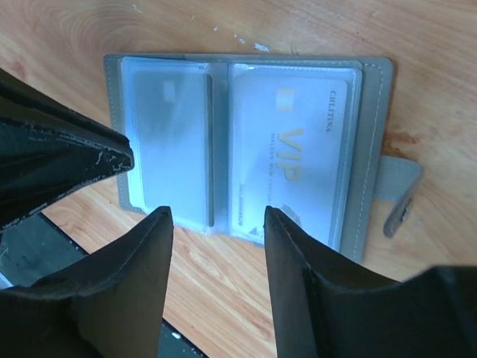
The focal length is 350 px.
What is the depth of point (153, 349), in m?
0.107
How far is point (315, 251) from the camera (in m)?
0.093
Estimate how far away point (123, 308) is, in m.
0.075
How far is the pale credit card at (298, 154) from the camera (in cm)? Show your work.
True size ≈ 5.5 cm
Opposite edges: (231, 152), (342, 156)
Apparent size = √((342 - 231)² + (156 - 152)²) = 111 px
Depth = focal length × true size / apparent size = 350 × 5.5 / 111 = 17.3 cm
